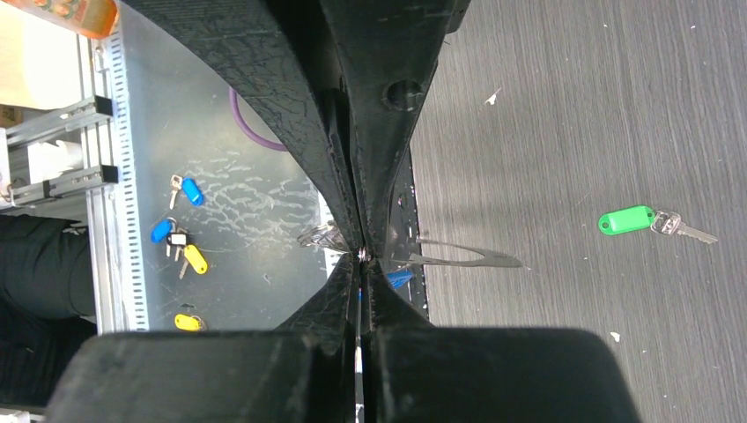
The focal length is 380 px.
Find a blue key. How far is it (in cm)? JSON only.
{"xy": [190, 189], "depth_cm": 57.4}
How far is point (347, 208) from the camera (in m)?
0.122
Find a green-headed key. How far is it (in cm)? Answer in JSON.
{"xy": [631, 219], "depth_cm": 37.6}
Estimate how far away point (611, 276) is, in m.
0.386
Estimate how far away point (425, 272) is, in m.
0.456
